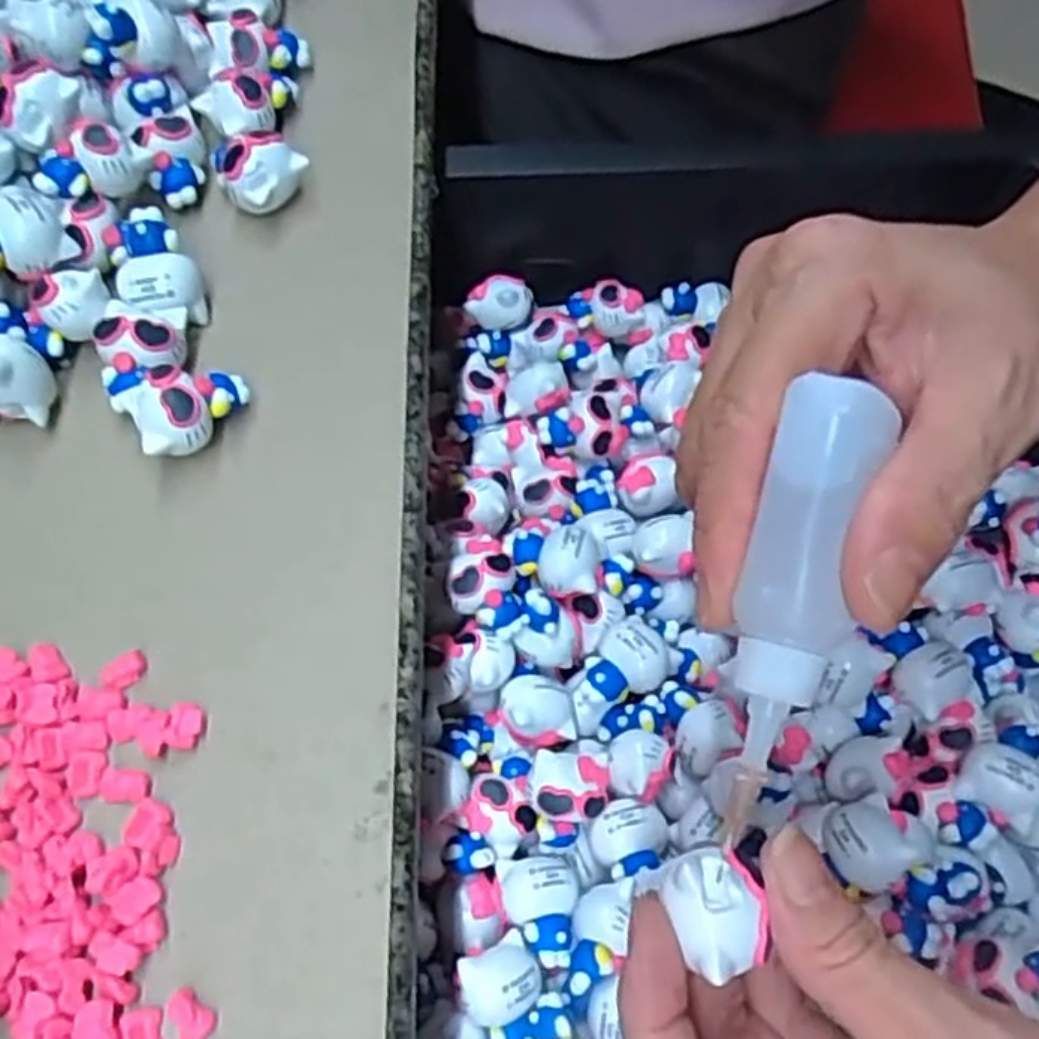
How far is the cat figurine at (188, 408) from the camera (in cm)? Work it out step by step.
Opposite edges: (125, 404), (249, 404)
Actual size ≈ 3.7 cm
Size in the image = 249 - 125 = 124 px
Focal length ≈ 970 px
Distance from the camera = focal length · actual size / size in the image = 970 · 3.7 / 124 = 28.9 cm
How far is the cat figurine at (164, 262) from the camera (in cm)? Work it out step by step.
Opposite edges: (155, 207), (155, 313)
Actual size ≈ 3.3 cm
Size in the image = 313 - 207 = 106 px
Distance from the camera = focal length · actual size / size in the image = 970 · 3.3 / 106 = 30.2 cm
